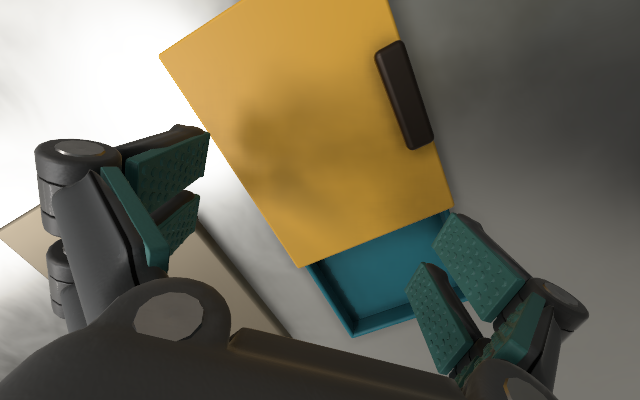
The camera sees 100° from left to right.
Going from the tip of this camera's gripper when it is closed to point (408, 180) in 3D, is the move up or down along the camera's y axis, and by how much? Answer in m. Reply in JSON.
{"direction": "up", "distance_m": 0.021}

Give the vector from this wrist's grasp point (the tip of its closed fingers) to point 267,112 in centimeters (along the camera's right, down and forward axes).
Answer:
(-2.6, -5.4, 0.7)

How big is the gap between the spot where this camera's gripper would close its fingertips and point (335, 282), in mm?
94

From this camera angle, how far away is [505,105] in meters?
0.155

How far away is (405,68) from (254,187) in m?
0.097

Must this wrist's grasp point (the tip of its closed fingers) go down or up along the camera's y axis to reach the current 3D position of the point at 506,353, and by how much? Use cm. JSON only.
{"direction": "down", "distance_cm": 2.3}

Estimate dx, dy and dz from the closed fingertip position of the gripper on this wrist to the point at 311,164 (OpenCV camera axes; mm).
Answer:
(-5, -29, 18)

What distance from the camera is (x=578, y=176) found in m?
0.172

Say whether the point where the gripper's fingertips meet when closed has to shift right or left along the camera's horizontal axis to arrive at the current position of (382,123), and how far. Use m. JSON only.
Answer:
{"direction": "right", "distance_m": 0.032}

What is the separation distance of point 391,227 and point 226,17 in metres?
0.136

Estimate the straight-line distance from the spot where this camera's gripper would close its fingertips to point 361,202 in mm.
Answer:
37

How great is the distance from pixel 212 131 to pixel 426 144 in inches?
4.32

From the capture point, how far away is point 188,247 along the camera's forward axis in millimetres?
187

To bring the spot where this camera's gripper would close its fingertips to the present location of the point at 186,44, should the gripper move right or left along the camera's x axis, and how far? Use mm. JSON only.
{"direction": "left", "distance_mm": 61}

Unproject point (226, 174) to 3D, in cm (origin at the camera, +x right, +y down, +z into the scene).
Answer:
(-6.1, -1.7, 17.5)

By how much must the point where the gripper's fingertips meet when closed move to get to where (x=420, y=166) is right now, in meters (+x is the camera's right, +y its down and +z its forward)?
(0.055, -0.028, 0.017)

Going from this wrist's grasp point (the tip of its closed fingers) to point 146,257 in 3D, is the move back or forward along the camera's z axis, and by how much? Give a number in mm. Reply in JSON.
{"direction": "back", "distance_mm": 82}

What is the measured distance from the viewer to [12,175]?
17.8 centimetres

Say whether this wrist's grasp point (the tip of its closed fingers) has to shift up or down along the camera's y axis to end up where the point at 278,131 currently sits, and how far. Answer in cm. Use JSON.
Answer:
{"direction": "up", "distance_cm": 4.6}

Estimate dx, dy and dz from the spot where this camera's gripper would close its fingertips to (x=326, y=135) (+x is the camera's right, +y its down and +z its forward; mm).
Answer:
(3, -44, 11)
